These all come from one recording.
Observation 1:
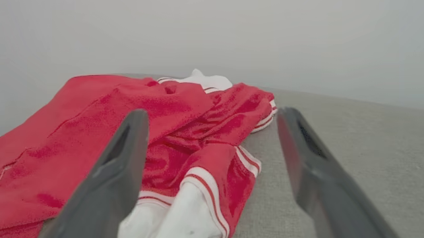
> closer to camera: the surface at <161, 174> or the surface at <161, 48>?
the surface at <161, 174>
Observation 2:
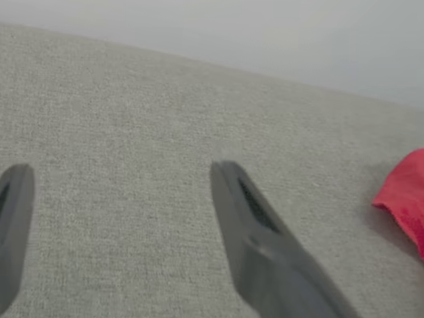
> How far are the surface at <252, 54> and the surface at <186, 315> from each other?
44.5 cm
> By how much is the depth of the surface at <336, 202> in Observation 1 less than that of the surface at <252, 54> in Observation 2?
52.5 cm
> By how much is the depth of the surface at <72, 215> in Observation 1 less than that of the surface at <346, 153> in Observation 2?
28.5 cm
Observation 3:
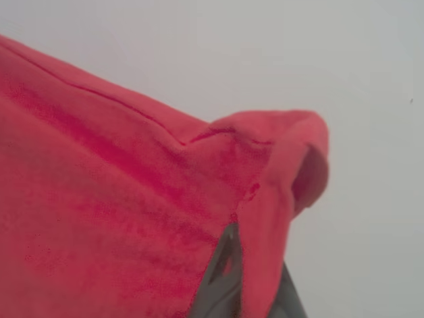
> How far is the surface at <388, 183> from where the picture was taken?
34.9 cm
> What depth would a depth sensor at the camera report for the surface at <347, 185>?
34.3 cm
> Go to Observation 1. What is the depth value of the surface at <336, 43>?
59.2 cm
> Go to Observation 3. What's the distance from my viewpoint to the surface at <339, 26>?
33.0 cm
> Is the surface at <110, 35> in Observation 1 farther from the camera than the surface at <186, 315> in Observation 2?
yes
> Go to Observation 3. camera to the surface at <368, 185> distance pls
35.0 cm
